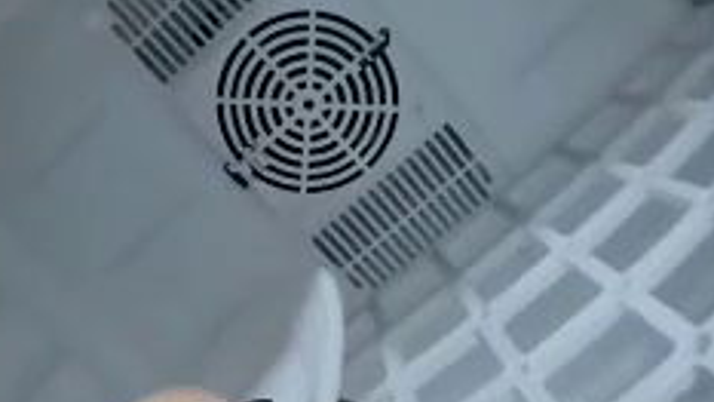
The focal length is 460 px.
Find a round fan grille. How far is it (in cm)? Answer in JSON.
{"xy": [304, 99], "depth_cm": 20.4}
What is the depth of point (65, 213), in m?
0.22
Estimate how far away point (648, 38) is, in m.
0.19
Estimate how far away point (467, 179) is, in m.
0.21
